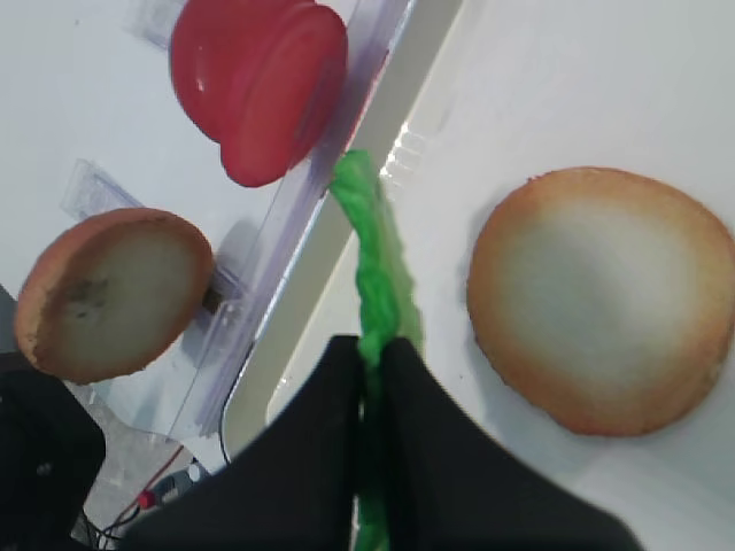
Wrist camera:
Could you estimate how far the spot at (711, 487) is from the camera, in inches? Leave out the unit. 7.8
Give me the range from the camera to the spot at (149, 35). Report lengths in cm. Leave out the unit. 33.8
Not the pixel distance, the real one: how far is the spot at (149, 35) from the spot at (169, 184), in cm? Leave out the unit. 9.2
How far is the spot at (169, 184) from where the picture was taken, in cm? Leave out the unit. 32.8
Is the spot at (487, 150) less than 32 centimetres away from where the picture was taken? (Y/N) Y
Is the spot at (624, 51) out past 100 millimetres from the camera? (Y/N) Y
